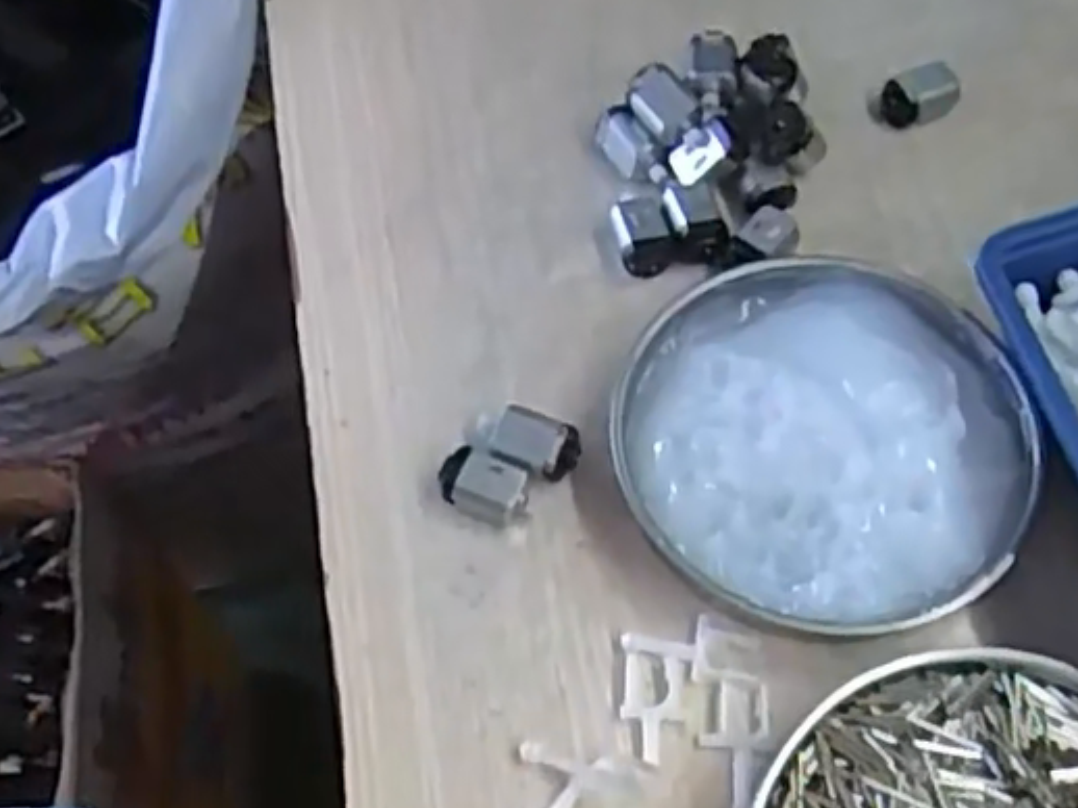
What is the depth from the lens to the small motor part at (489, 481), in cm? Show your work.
Opposite edges: (441, 466), (525, 506)
True size parallel to the image plane ≈ 3.0 cm
Size in pixels = √((525 - 441)² + (506 - 466)²) = 93 px
Focal length ≈ 1190 px
Depth = focal length × true size / size in pixels = 1190 × 3.0 / 93 = 38.4 cm
